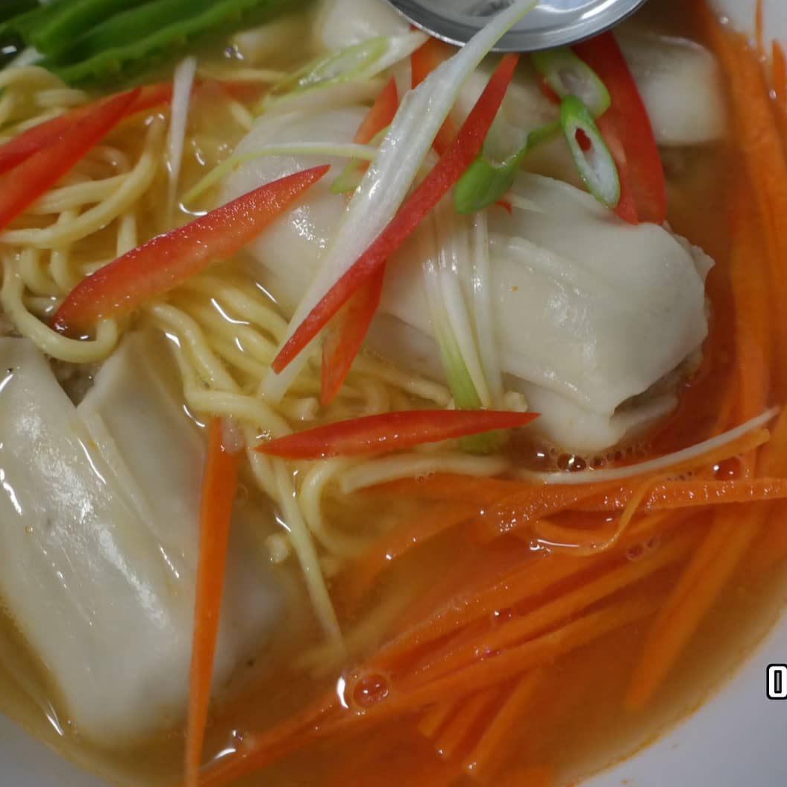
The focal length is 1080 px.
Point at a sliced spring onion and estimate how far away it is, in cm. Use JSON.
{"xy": [393, 174], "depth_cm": 13.1}
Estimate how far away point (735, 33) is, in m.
0.158
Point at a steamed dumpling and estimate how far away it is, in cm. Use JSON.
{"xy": [538, 280], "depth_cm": 13.1}
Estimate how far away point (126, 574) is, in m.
0.126
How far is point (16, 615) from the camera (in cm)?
13.2
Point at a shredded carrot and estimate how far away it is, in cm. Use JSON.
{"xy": [765, 183], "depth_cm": 15.0}
